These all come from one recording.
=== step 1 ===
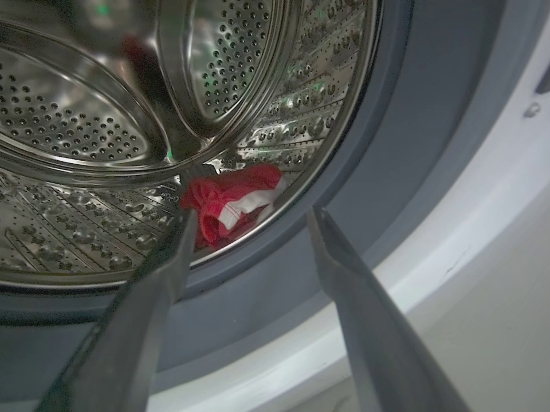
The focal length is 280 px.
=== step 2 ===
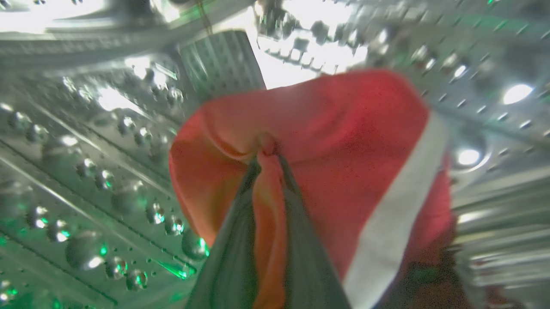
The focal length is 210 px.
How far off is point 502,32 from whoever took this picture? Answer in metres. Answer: 0.202 meters
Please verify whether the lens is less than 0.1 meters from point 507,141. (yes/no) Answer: No
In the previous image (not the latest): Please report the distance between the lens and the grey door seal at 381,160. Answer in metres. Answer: 0.208 meters
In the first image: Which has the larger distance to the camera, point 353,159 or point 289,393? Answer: Point 289,393
